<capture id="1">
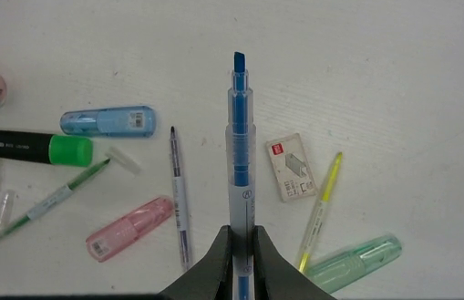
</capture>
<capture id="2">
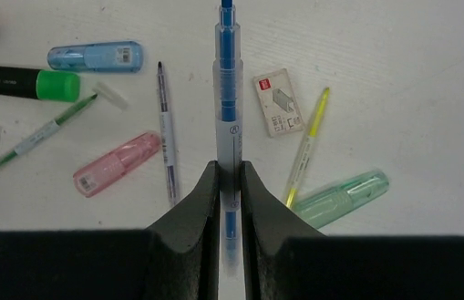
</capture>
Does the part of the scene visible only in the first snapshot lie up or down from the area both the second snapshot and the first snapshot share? Up.
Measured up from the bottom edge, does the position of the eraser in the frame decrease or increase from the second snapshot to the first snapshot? Decrease.
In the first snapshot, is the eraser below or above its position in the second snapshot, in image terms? Below.
